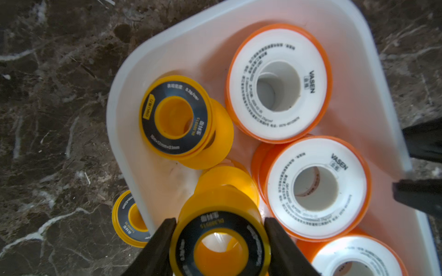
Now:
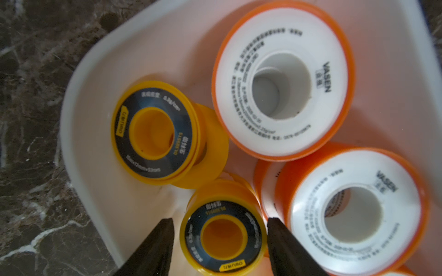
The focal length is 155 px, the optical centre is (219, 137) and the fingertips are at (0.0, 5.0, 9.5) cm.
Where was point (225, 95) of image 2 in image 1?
[236, 90]
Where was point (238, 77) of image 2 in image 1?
[247, 77]
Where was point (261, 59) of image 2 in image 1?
[264, 65]
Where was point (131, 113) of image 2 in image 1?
[157, 101]
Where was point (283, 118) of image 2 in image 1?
[279, 110]
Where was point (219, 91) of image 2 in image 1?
[231, 86]
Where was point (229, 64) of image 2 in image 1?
[240, 67]
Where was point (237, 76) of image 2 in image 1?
[246, 76]
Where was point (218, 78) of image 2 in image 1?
[231, 76]
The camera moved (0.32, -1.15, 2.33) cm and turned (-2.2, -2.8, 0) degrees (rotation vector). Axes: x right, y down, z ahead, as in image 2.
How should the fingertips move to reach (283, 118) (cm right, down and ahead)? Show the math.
Match in image 1: (279, 110)
Lens distortion: small, but non-square pixels can throw off triangulation
Depth by eye ~ 8.3 cm
Right of the camera = (x - centre x) * depth / focal length = (283 - 219) * 8.3 / 155 = 3.4 cm
Down from the camera = (y - centre y) * depth / focal length = (118 - 137) * 8.3 / 155 = -1.0 cm
From the fingertips = (right, down, depth) - fingertips = (3.4, -1.0, 8.3) - (0.0, 5.0, 9.5) = (3.4, -6.0, -1.2) cm
Is that point where the fingertips would close? no
